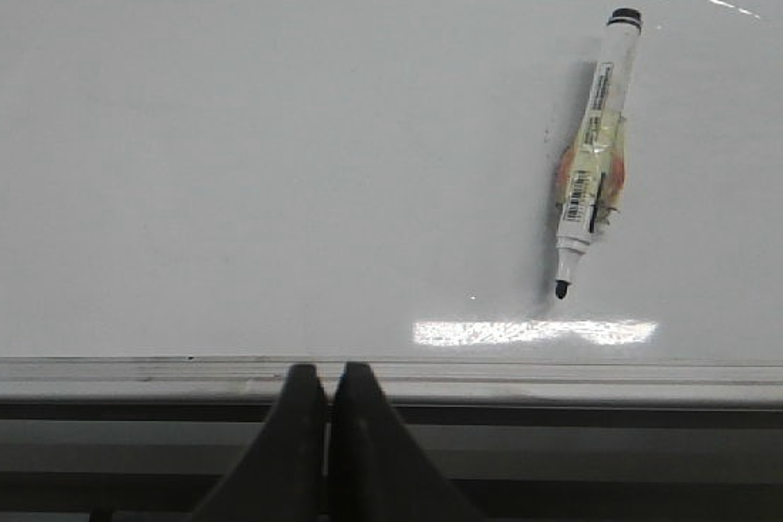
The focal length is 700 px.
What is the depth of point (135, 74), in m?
0.360
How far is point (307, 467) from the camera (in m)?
0.083
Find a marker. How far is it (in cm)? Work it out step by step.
Pixel: (591, 168)
Opposite edges: (569, 285), (624, 9)
Size in the image = √((624 - 569)² + (285 - 9)²) = 281 px
Actual size ≈ 13.1 cm
Distance = focal length · actual size / size in the image = 700 · 13.1 / 281 = 32.6 cm
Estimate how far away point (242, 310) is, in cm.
32.7
